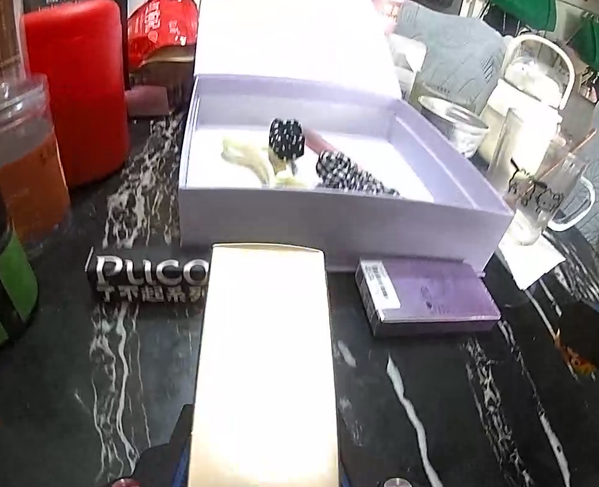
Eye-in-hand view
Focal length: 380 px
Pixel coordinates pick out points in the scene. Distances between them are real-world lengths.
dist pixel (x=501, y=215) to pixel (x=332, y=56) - 26.1 centimetres.
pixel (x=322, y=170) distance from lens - 29.2 centimetres.
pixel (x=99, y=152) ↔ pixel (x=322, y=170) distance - 17.7 centimetres.
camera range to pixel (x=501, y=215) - 23.2 centimetres.
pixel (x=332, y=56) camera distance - 38.6 centimetres.
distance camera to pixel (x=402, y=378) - 18.7 centimetres.
